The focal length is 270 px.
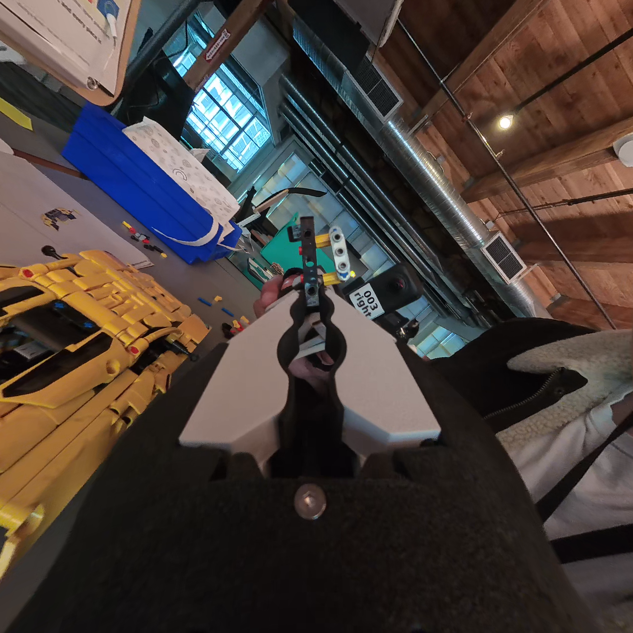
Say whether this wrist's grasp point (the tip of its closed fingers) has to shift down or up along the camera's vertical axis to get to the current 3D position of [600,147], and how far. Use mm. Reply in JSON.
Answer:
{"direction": "up", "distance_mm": 1348}

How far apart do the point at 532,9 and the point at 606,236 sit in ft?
8.146

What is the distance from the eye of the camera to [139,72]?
577mm

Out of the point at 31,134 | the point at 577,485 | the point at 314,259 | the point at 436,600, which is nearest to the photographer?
the point at 436,600

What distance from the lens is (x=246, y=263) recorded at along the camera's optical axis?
985 millimetres

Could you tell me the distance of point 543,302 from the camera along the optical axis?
14.251 ft

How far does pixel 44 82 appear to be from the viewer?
311.7cm

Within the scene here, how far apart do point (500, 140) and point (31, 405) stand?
4345mm

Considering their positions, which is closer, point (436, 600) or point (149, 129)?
point (436, 600)

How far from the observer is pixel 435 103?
117.06 inches

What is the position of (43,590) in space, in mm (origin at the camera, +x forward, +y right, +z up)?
(43, -44, -44)

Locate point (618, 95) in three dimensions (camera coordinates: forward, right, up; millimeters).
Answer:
(2080, 2364, 1731)

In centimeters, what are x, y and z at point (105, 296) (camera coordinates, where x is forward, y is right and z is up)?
(16.9, -13.4, 1.3)

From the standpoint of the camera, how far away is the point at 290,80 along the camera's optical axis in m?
4.867

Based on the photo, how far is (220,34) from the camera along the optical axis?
11.134 feet

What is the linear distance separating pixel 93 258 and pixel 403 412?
22.0 centimetres

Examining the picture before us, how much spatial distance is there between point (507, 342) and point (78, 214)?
1.994 ft

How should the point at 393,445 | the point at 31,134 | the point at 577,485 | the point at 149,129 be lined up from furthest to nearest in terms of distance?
the point at 149,129
the point at 31,134
the point at 577,485
the point at 393,445

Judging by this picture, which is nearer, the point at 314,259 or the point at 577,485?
the point at 314,259

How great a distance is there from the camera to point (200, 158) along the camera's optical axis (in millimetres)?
634

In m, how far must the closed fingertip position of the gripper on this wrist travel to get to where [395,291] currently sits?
0.167

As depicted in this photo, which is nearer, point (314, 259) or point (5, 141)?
point (314, 259)

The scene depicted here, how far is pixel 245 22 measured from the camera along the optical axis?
133.12 inches

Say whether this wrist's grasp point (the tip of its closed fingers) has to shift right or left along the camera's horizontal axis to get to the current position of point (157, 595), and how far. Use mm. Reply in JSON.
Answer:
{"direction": "left", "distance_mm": 24}

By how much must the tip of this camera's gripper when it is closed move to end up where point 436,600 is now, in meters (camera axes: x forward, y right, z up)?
(-0.114, 0.018, -0.056)

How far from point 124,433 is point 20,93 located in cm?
377.3

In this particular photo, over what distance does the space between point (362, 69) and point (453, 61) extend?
94.8cm
